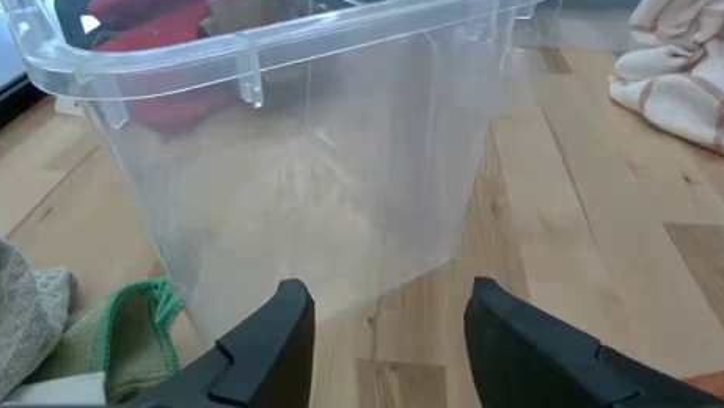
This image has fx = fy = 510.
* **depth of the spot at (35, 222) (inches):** 12.6
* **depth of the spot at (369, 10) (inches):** 5.7
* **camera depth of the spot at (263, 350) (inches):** 2.8
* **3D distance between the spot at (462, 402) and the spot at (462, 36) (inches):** 5.7
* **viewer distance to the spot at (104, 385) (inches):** 7.0
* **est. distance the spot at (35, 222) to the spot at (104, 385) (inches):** 7.6
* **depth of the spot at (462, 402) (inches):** 8.3
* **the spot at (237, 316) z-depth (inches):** 8.3
